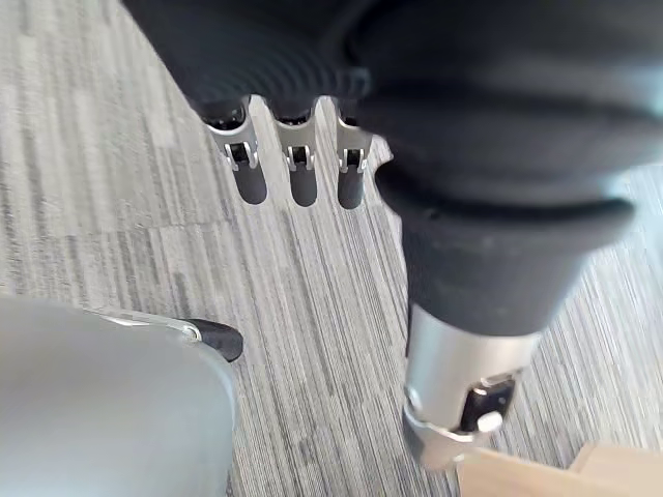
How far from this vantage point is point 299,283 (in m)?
0.702

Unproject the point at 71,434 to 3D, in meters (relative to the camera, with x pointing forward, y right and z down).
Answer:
(0.163, -0.140, 0.091)

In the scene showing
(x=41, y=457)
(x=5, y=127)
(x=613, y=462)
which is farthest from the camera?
(x=613, y=462)

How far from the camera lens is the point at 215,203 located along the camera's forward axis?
63.3cm

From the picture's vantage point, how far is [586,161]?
42 mm

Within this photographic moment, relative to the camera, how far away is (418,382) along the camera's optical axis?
0.079 m

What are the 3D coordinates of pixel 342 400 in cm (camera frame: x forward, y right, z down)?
(69.7, 0.3, 31.3)

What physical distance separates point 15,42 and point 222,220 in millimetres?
425

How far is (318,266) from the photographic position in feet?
2.425

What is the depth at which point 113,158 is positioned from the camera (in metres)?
0.547

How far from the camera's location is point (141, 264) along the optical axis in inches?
21.15

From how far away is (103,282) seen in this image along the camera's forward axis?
0.502 meters

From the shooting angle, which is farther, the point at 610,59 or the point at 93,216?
the point at 93,216

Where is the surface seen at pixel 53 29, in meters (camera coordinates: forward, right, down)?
(0.536, -0.500, -0.399)

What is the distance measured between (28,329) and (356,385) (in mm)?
640

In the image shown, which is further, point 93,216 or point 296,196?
point 93,216

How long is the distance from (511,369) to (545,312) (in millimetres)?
14

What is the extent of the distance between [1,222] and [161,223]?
8.03 inches

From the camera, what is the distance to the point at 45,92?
0.511 metres

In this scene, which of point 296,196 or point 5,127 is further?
point 5,127

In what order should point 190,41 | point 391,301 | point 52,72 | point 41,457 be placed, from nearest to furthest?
point 190,41 < point 41,457 < point 52,72 < point 391,301

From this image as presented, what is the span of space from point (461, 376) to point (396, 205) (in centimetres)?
4.0

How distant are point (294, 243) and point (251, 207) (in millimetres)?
123
